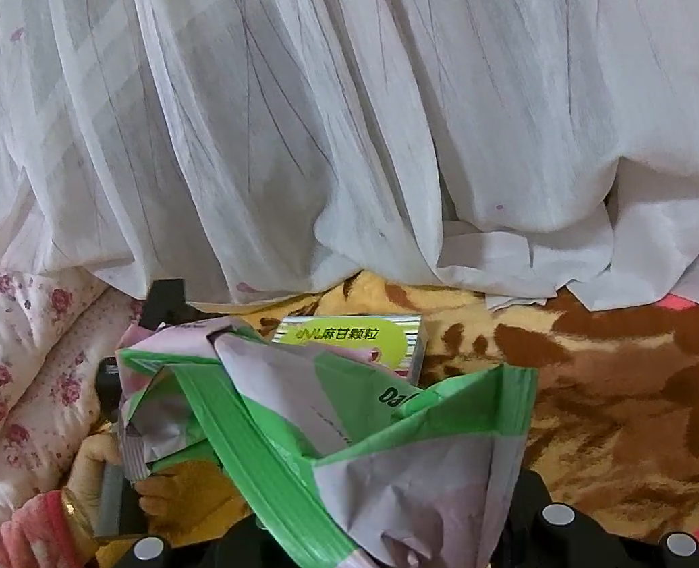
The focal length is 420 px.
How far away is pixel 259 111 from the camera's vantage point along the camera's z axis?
38.1cm

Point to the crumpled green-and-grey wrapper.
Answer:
(344, 444)

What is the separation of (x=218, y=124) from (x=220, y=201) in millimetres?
89

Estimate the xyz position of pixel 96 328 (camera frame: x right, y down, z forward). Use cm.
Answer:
(-37.8, 5.1, 52.8)

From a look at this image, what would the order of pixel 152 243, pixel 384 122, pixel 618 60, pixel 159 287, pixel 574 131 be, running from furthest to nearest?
pixel 152 243 > pixel 159 287 > pixel 384 122 > pixel 574 131 > pixel 618 60

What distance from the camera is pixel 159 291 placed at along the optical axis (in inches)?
13.45

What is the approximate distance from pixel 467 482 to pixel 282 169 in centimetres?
39.6

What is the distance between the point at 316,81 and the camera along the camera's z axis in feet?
1.05

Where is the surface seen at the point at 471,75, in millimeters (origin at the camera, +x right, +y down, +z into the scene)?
(86, -164, 281)

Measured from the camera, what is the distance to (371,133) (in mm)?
319

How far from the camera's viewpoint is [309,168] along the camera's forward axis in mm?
426

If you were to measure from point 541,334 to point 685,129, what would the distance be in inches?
8.08

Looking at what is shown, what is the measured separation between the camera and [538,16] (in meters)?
0.23

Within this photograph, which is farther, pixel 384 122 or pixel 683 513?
pixel 384 122

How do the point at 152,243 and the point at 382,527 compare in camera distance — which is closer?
the point at 382,527

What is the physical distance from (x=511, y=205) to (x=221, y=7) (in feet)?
1.10

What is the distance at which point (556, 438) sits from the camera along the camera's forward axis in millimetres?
230

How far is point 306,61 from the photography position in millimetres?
312
